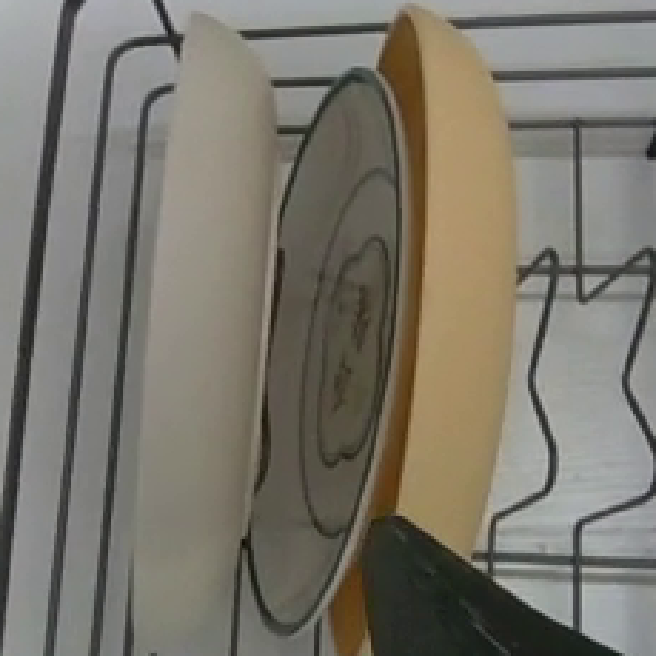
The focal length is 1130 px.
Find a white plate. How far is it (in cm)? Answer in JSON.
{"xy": [218, 203], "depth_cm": 27.4}
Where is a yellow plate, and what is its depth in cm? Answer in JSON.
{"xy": [463, 198], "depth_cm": 25.8}
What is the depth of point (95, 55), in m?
0.513
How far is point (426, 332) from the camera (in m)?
0.252
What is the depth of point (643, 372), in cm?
42.8
